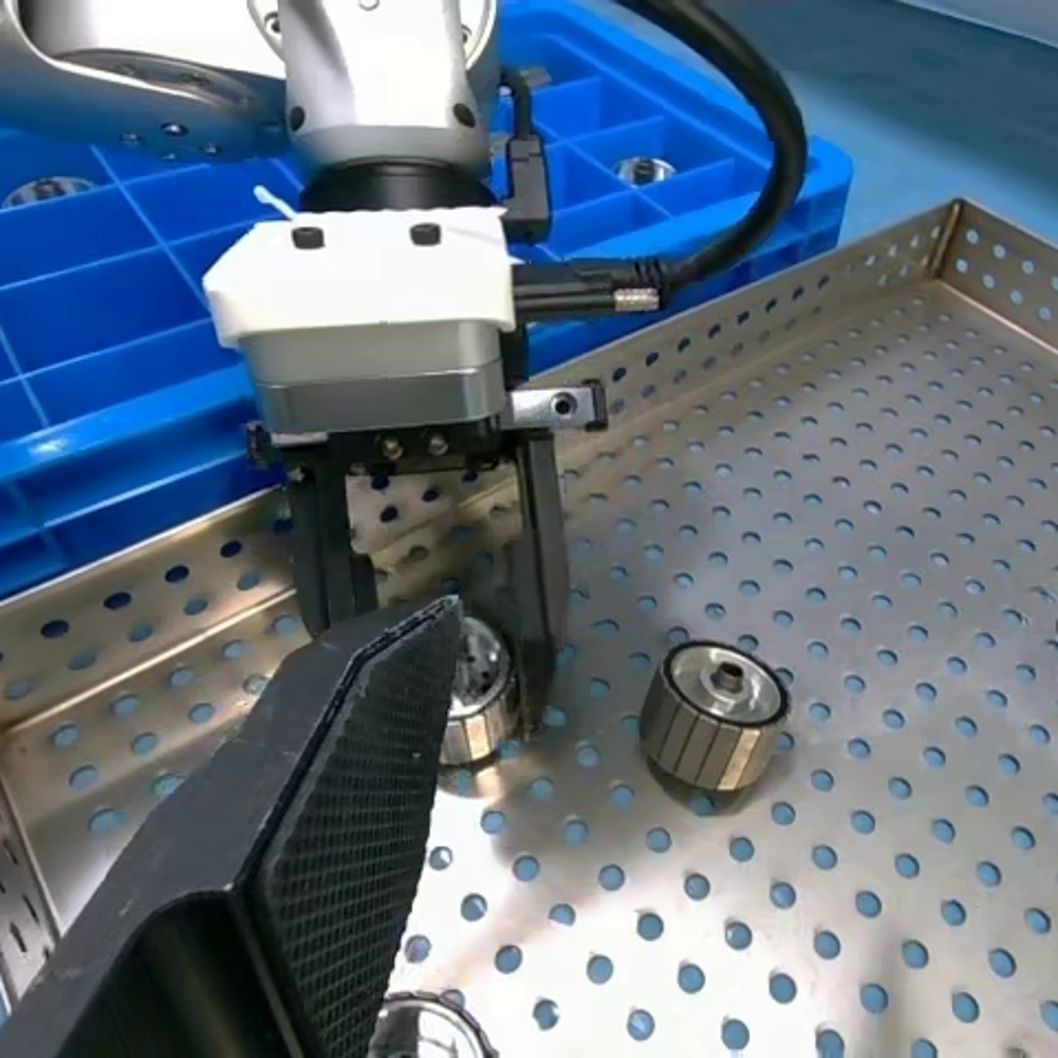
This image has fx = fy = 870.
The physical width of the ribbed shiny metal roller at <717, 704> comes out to 34 mm.
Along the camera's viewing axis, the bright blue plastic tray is 220 mm out.
